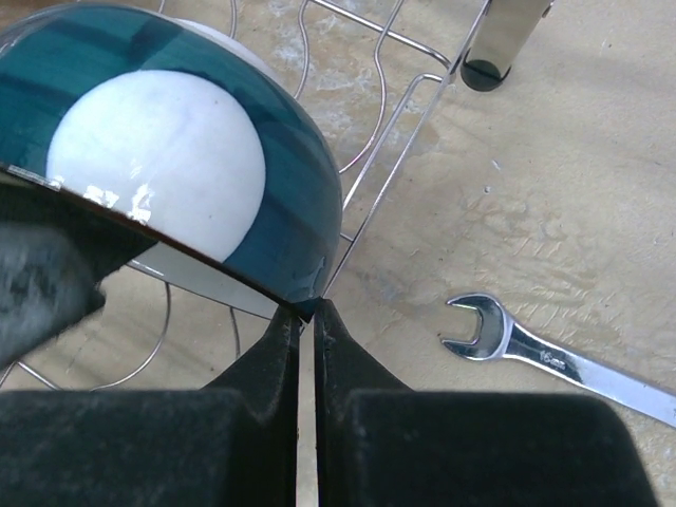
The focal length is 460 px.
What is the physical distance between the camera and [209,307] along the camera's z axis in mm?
242

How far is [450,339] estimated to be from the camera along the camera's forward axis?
0.229m

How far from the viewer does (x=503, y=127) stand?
23.5 centimetres

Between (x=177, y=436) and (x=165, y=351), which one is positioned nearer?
(x=177, y=436)

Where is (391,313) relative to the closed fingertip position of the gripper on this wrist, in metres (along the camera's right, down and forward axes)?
(0.037, 0.013, 0.085)

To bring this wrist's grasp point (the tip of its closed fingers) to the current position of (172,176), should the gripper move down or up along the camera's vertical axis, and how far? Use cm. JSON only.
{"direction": "up", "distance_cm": 3.3}

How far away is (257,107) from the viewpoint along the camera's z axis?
0.103 meters

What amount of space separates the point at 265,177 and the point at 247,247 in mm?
16

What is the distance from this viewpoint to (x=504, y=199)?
233mm

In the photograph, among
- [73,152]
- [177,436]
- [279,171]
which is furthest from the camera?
[279,171]

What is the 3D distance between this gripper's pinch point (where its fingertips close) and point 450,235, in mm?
111

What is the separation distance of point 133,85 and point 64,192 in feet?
0.083

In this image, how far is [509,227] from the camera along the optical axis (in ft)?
0.760

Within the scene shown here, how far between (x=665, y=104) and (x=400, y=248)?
0.144 meters

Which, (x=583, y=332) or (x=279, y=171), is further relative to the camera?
(x=583, y=332)

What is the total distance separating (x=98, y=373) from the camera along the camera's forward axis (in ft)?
0.803

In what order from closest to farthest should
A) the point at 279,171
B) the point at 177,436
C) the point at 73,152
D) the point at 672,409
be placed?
the point at 177,436 → the point at 73,152 → the point at 279,171 → the point at 672,409

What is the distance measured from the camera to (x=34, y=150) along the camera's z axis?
0.081m

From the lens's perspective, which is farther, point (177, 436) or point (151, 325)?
point (151, 325)

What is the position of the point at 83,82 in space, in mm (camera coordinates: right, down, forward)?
(-50, -33, 87)

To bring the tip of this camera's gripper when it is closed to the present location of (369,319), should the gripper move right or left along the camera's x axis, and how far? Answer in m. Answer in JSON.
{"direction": "right", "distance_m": 0.025}

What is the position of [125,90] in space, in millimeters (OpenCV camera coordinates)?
(-42, -32, 88)

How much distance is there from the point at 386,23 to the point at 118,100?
0.633 ft

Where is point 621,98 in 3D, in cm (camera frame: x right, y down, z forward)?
(13.8, -7.5, 23.1)

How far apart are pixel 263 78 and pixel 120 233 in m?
0.054

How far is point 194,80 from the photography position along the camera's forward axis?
0.313 ft

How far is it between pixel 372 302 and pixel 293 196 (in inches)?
5.38
